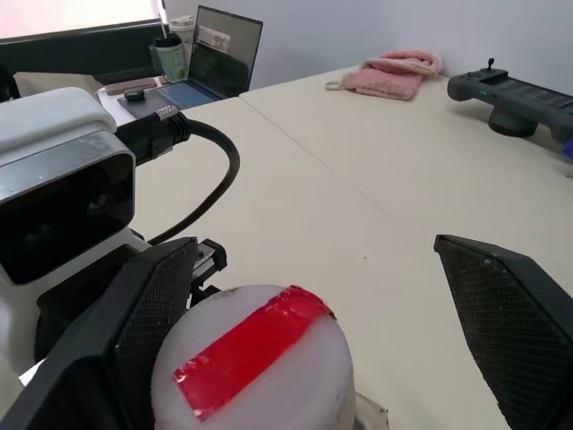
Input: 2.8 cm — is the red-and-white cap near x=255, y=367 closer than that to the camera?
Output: no
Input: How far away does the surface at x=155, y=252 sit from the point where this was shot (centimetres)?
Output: 8.2 cm
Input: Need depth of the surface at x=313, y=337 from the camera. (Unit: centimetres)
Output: 7.4 cm
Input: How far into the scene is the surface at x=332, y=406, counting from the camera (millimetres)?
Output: 66 mm
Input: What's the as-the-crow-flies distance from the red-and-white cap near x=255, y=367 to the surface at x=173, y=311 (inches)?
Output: 0.9 in
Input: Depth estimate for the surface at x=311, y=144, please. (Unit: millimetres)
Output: 514 mm
